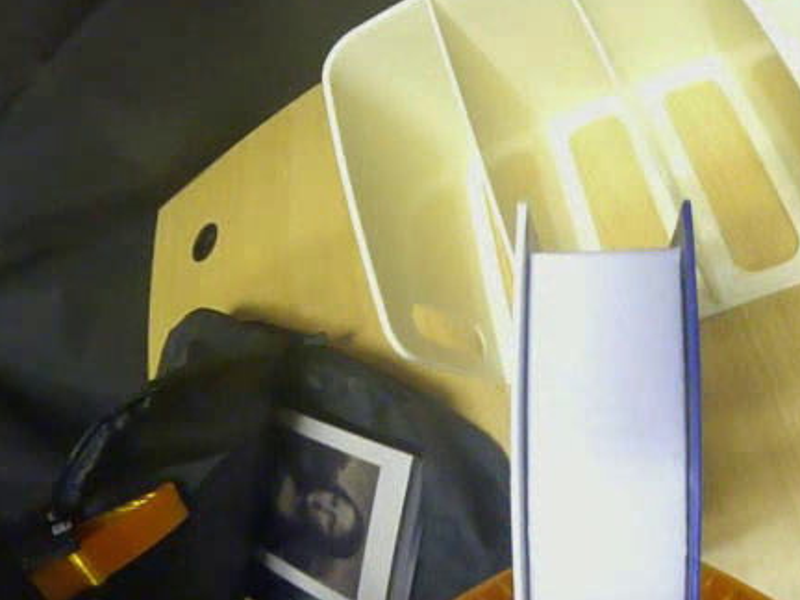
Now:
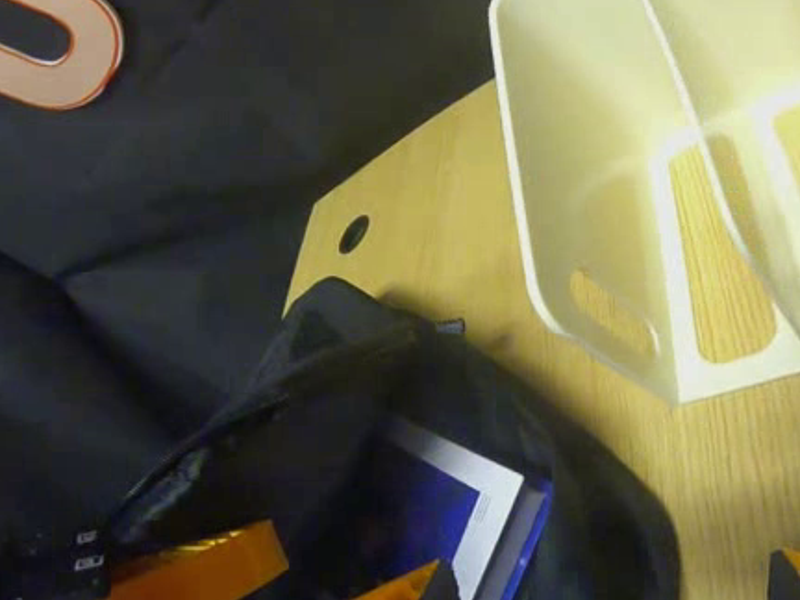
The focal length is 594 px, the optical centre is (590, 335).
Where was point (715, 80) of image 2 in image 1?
[519, 107]
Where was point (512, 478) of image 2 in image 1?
[397, 455]
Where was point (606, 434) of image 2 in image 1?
[456, 408]
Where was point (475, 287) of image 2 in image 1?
[324, 286]
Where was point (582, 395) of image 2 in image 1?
[432, 379]
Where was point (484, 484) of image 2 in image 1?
[376, 459]
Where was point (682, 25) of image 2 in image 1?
[485, 70]
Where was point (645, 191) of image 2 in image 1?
[460, 207]
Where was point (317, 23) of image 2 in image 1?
[152, 51]
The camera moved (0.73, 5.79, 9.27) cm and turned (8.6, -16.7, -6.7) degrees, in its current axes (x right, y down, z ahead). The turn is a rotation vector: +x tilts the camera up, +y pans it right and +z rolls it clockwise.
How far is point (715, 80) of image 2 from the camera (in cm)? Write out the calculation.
Same point in image 1: (519, 107)
Lens distortion: too large to triangulate
Estimated depth ≈ 33.9 cm
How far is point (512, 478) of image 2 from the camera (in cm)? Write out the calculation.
Same point in image 1: (397, 455)
Lens distortion: too large to triangulate
Estimated depth ≈ 30.6 cm
